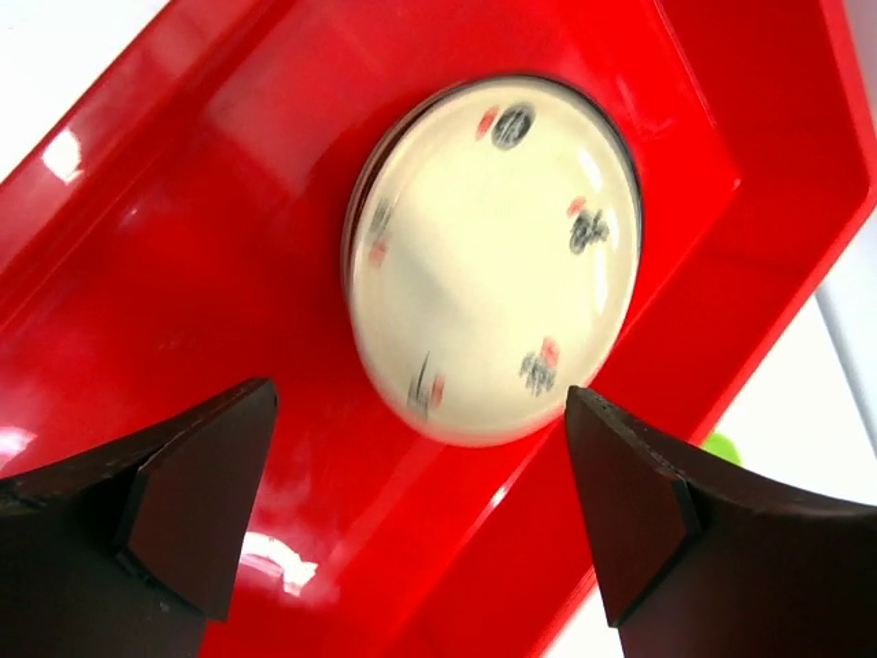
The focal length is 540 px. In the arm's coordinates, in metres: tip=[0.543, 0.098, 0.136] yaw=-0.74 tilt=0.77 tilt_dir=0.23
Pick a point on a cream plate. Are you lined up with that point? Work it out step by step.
Cream plate: at (491, 236)
Going straight down, the gripper lands at: (308, 314)
Error right in the image ≈ 0.073 m
Error up in the image ≈ 0.034 m
Image right, in the arm's axes = (cos(yaw), sin(yaw)) = (cos(-0.74), sin(-0.74)) = (0.738, -0.674)
Image up, in the arm's axes = (-sin(yaw), cos(yaw)) = (0.674, 0.738)
Move = error right × image right + error up × image up = 0.073 × (0.738, -0.674) + 0.034 × (0.674, 0.738) = (0.077, -0.024) m
Target = tip + move = (0.543, 0.098) + (0.077, -0.024) = (0.620, 0.074) m
Length of the move = √(0.077² + (-0.024)²) = 0.081 m
Lined up (within 0.02 m)? 0.081 ≥ 0.02, so no
